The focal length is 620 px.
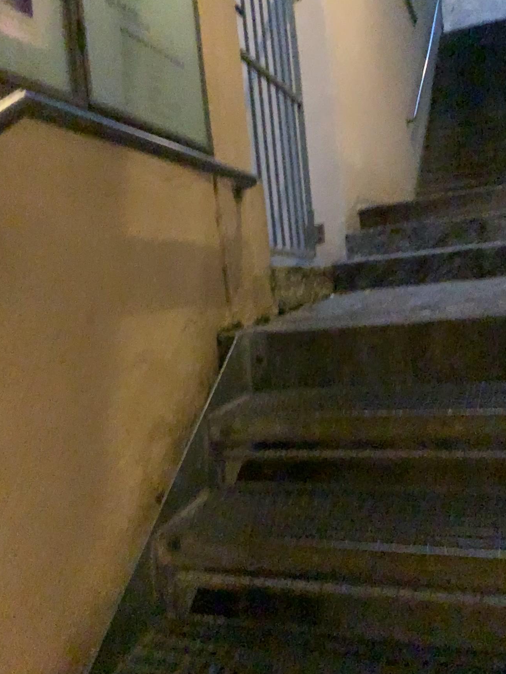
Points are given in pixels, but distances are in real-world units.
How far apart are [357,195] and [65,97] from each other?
2.84 m

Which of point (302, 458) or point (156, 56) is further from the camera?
point (156, 56)

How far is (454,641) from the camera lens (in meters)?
1.08

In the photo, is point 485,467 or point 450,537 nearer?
point 450,537

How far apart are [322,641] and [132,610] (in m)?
0.35

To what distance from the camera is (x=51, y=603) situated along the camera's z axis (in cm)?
108

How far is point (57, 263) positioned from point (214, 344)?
758 mm

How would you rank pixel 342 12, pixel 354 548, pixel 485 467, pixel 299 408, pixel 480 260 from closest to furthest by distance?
1. pixel 354 548
2. pixel 485 467
3. pixel 299 408
4. pixel 480 260
5. pixel 342 12

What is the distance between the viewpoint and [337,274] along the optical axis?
3.12 meters

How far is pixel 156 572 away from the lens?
1.25 metres

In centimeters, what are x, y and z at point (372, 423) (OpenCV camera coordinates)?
(26, 19, 136)

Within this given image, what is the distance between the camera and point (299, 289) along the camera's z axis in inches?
105

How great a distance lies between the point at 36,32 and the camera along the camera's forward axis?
1.21 m

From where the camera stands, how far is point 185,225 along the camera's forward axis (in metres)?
1.73

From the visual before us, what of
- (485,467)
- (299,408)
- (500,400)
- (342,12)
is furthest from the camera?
(342,12)

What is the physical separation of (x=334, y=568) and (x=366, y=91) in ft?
13.2

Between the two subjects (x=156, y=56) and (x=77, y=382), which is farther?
(x=156, y=56)

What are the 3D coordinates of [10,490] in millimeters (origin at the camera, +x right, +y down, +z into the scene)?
(-397, 251, 1026)

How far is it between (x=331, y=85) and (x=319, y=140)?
38 centimetres

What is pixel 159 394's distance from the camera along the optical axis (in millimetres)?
1518

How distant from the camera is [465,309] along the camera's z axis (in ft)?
7.15

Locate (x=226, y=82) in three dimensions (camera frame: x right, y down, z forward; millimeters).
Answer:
(-87, -835, 2018)

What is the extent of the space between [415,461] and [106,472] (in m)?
0.67
